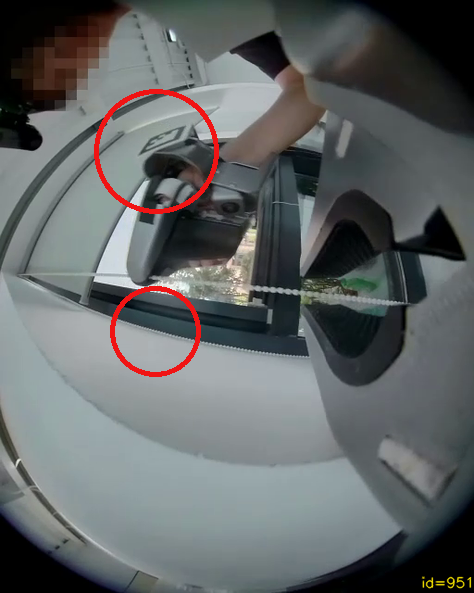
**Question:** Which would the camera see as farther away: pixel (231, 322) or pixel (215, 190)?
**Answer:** It's pixel (231, 322).

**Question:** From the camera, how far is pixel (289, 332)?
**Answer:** Approximately 11 inches.

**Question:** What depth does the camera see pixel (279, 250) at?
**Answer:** The depth is 13 inches.

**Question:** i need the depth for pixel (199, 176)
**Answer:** The depth is 4 inches.

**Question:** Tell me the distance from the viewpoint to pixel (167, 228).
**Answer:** 5 inches from the camera.

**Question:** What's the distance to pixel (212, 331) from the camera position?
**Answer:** It's about 10 inches away.

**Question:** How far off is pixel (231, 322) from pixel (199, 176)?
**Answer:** They're about 10 inches apart.

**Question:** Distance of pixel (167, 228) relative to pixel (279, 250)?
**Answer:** It's about 11 inches.

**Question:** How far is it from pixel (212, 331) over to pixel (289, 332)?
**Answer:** They're about 7 inches apart.

